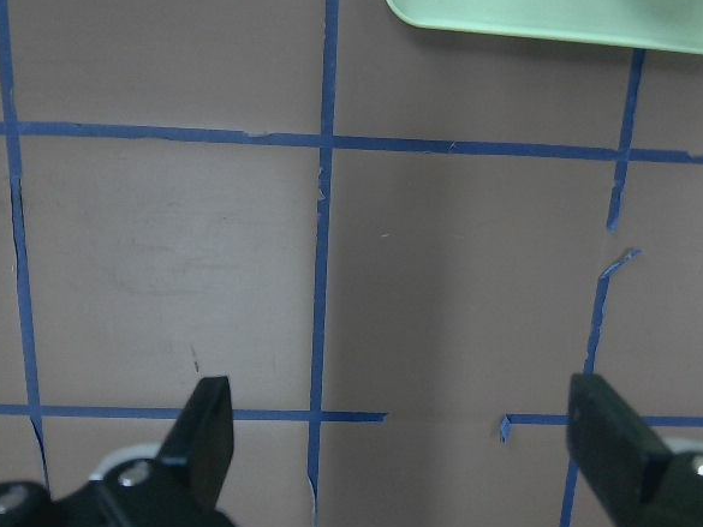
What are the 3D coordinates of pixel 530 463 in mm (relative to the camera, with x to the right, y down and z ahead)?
(164, 184, 516)

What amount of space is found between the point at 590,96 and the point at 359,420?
33.0 cm

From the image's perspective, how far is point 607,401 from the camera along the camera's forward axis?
125 millimetres

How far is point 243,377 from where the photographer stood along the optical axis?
0.48 m

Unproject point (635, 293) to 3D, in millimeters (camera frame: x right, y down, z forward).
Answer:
(243, 26, 479)

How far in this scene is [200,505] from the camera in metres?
0.09

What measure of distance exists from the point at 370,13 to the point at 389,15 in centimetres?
1.4

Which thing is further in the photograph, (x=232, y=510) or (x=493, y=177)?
(x=232, y=510)

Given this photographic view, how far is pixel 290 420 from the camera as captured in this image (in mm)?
495

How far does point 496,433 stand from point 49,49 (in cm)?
47.9

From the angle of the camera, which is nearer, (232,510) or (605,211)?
(605,211)

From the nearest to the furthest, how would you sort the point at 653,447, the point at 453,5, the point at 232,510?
the point at 653,447 < the point at 453,5 < the point at 232,510

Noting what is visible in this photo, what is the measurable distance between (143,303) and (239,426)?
136 millimetres

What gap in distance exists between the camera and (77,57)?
414 millimetres

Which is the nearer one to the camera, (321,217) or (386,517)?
(321,217)

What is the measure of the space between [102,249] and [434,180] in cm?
27.0

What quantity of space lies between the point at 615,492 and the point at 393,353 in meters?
0.37

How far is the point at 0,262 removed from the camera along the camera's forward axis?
450mm

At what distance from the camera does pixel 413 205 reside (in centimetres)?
45.2

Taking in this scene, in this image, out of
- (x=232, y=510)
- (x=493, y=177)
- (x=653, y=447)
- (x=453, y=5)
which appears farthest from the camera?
(x=232, y=510)

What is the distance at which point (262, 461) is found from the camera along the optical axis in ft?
1.65

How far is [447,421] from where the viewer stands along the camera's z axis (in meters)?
0.50

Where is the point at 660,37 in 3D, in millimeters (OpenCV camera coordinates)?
(238, -174, 426)
